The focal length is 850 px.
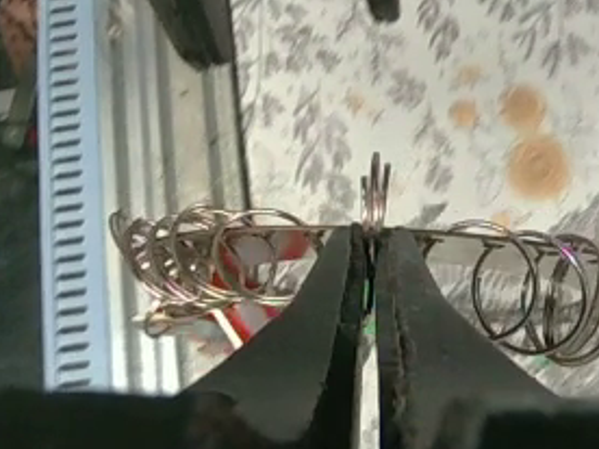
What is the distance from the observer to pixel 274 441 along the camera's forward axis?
0.044 m

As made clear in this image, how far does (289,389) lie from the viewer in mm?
80

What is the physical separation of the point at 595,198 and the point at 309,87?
19.5 cm

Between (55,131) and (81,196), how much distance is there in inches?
1.96

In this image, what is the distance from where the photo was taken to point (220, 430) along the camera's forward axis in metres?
0.036

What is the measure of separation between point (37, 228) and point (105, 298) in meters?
0.066

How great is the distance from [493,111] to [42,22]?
12.34 inches

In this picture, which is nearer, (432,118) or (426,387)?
(426,387)

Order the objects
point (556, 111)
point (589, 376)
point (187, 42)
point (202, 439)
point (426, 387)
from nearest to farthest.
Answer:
1. point (202, 439)
2. point (426, 387)
3. point (187, 42)
4. point (589, 376)
5. point (556, 111)

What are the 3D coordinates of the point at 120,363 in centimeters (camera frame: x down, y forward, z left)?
(8.2, 53.1, 10.6)

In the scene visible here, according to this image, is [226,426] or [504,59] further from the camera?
[504,59]

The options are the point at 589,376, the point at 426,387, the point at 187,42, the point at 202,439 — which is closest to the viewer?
the point at 202,439

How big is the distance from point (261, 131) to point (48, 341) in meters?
0.182

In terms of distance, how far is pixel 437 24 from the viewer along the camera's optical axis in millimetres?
548

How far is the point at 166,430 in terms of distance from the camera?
3.5 cm

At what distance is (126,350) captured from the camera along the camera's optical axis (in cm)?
53.3

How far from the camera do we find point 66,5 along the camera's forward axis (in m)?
0.591

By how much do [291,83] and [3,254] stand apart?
0.212 meters

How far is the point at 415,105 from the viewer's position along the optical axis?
0.538 metres

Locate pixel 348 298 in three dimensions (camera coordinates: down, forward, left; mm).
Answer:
(9, 109, -6)

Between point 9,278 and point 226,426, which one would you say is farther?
point 9,278

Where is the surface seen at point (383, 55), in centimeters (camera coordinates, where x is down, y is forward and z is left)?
(-11.1, 54.9, -5.5)

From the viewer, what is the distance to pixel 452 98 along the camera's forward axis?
53.6 centimetres
